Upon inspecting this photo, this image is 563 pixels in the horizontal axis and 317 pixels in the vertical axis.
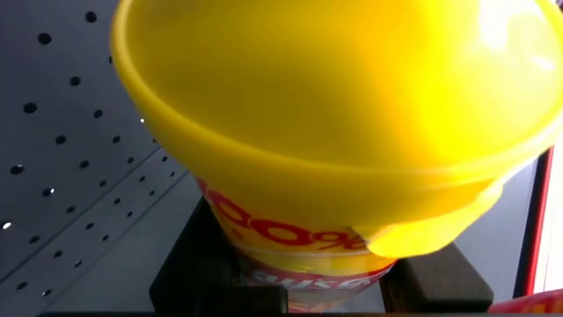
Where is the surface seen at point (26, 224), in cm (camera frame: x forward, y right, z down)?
(19.0, -17.2, 4.0)

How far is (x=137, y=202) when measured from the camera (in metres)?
0.253

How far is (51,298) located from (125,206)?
0.277 feet

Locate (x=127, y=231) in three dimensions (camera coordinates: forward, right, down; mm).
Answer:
(253, -139, 59)

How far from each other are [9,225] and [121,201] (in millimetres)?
71

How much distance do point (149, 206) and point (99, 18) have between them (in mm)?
160

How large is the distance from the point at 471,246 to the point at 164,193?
275mm

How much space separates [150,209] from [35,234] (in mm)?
83

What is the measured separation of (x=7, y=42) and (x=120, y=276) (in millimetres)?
177

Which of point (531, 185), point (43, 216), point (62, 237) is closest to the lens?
point (43, 216)

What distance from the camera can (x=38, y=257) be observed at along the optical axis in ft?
0.677

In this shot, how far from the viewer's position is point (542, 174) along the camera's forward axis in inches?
11.12

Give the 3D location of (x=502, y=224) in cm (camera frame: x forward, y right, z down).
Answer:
(24.9, 18.9, 5.2)

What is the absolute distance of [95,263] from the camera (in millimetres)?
237

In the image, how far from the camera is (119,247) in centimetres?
24.5

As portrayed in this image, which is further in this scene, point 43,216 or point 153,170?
point 153,170

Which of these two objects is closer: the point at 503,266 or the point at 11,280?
the point at 11,280

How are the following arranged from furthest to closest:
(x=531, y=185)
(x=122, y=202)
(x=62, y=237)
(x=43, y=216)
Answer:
(x=531, y=185)
(x=122, y=202)
(x=62, y=237)
(x=43, y=216)

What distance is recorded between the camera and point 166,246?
24.5 centimetres

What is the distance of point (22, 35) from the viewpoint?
13.6 centimetres

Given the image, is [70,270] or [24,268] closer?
[24,268]

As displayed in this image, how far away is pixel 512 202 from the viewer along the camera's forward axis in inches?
10.37

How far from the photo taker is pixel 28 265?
0.668 feet
